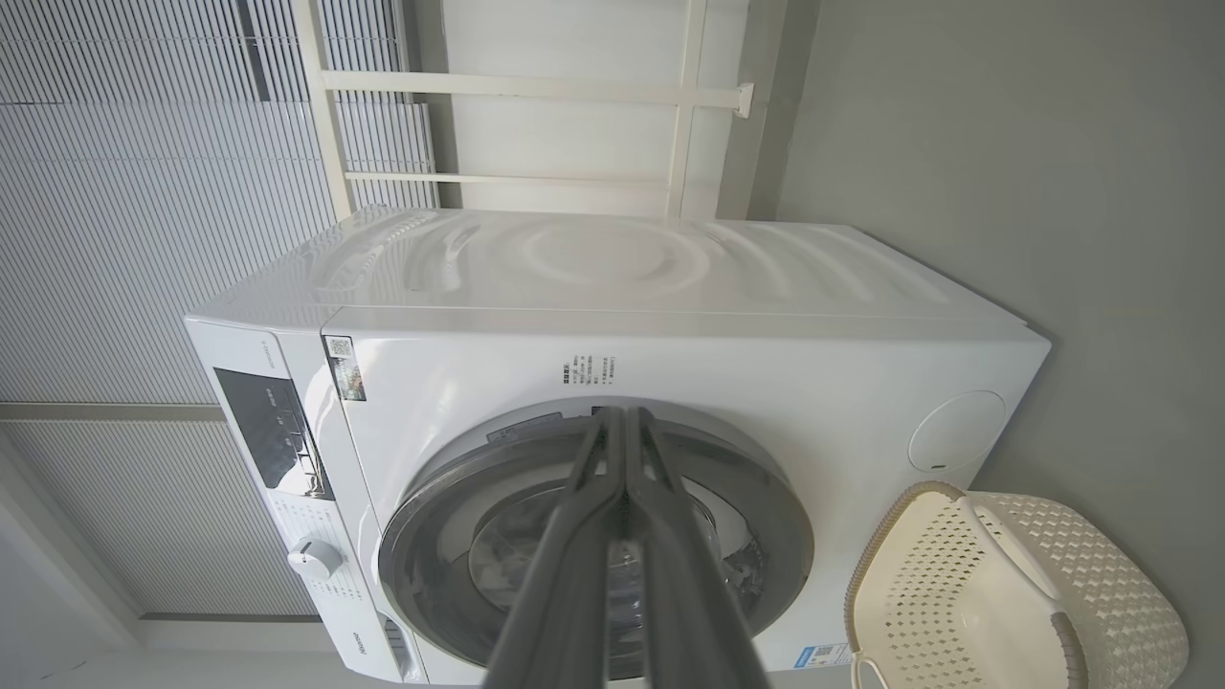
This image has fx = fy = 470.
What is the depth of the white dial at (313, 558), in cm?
54.2
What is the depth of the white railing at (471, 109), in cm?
94.4
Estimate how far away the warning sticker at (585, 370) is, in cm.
40.8
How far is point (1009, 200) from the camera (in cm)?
47.8
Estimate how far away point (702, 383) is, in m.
0.416
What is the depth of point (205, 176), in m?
1.046
